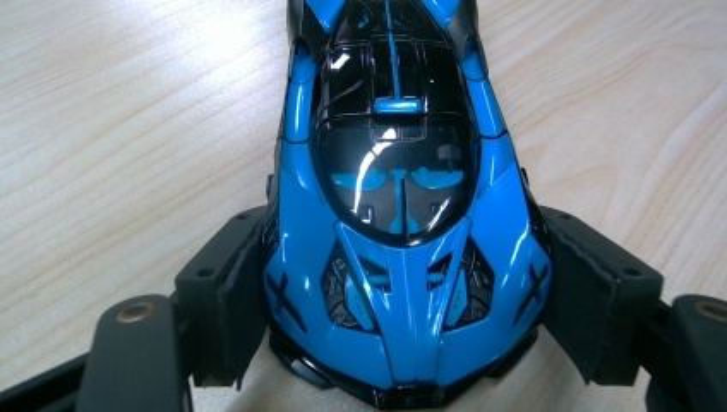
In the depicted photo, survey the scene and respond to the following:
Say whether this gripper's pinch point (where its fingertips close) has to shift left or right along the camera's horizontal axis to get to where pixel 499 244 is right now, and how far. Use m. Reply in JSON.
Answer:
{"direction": "right", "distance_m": 0.018}

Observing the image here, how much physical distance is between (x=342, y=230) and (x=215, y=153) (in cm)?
7.6

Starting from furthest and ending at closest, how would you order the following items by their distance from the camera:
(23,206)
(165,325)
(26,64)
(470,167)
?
(26,64)
(23,206)
(470,167)
(165,325)

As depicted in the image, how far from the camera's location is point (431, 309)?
71 millimetres

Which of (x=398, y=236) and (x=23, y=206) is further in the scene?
(x=23, y=206)

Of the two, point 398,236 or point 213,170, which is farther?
point 213,170

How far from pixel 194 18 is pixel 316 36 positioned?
0.357 feet

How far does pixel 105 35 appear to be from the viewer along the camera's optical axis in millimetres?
163

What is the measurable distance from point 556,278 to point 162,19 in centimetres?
19.0

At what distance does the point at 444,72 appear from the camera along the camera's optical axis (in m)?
0.09

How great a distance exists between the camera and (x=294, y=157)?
0.08m

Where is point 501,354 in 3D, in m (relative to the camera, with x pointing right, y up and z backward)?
(0.027, -0.029, -0.072)

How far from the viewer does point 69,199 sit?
0.12 metres

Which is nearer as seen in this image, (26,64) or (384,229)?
(384,229)

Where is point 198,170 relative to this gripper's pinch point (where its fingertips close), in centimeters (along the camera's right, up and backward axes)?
(-6.6, 2.0, -1.3)

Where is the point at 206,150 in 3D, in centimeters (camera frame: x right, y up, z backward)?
(-5.6, 2.0, -13.1)

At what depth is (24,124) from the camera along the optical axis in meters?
0.14

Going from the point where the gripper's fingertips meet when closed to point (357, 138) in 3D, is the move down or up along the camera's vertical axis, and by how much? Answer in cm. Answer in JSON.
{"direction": "up", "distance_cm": 2.2}

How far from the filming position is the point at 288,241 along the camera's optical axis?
7.6 cm

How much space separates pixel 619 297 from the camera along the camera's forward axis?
0.204 ft

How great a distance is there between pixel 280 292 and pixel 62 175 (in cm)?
10.4

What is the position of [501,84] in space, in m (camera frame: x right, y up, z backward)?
(0.055, 0.048, -0.147)

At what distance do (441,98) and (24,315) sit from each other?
12.6 cm

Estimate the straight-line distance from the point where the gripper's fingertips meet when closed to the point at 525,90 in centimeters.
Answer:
8.2

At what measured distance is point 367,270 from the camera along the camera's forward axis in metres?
0.07

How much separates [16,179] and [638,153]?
0.21m

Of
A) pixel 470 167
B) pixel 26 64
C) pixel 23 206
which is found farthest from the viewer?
pixel 26 64
